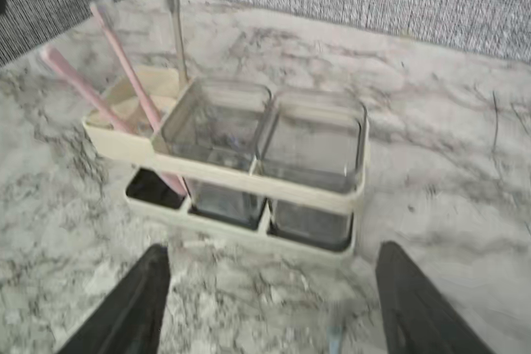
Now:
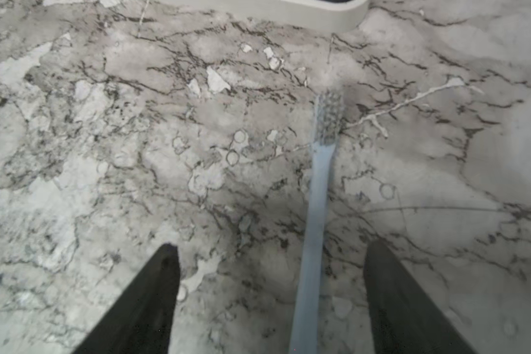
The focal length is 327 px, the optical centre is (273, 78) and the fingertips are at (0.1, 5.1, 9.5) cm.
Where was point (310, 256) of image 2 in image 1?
out of view
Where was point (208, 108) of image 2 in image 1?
[271, 312]
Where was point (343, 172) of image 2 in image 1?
out of view
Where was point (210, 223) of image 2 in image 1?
out of view
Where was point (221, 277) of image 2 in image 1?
out of view
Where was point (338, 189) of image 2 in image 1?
out of view
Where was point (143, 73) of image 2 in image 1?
[236, 289]
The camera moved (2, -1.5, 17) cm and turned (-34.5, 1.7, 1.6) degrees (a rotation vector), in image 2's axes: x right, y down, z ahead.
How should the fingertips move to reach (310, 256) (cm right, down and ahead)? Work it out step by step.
In image 1: out of view, so can't triangulate
Depth by eye ≈ 11.7 cm
Right of the camera ≈ 1.4 cm
Down from the camera ≈ 5.9 cm
From the fingertips = (right, down, depth) − fingertips = (1.4, 5.9, 11.7) − (0.1, 5.1, 9.5) = (1.3, 0.8, 2.2) cm
Would the fingertips close on that exact spot? no
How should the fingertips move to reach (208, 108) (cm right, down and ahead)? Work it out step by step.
In image 1: (271, 312)
Lens distortion: small
Corrected for the turn = (271, 312) rotated by (34.5, -1.7, -1.6) degrees = (265, 84)
Parallax in x = 265 − 208 = 57 px
Pixels from centre = 265 − 273 = -8 px
Depth = (focal length × move right − pixels from centre × move ahead) / parallax = (327 × 2 − (-8) × 17) / 57 = (654 − (-136)) / 57 = 790 / 57 = 13.9 cm
Right of the camera = (x − centre x) × depth / focal length = (208 − 273) × 13.9 / 327 = -2.8 cm
Down from the camera = (y − centre y) × depth / focal length = (108 − 78) × 13.9 / 327 = 1.3 cm
From the fingertips = (right, down, depth) − fingertips = (-2.8, 1.3, 13.9) − (0.1, 5.1, 9.5) = (-2.9, -3.8, 4.4) cm
Would the fingertips close on that exact spot? no
